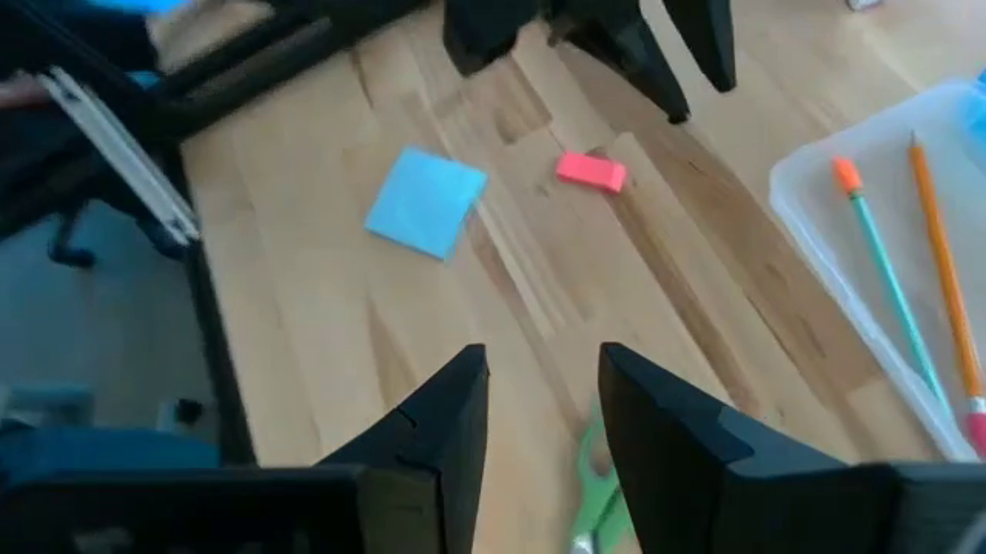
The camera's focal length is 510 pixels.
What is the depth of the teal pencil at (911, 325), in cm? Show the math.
Actual size ≈ 16.8 cm
Edge pixels: (840, 159), (950, 417)
Apparent size = √((950 − 840)² + (417 − 159)²) = 280 px
Depth = focal length × actual size / apparent size = 510 × 16.8 / 280 = 30.6 cm
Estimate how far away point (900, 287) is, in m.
0.307
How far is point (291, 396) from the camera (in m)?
0.376
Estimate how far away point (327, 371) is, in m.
0.376
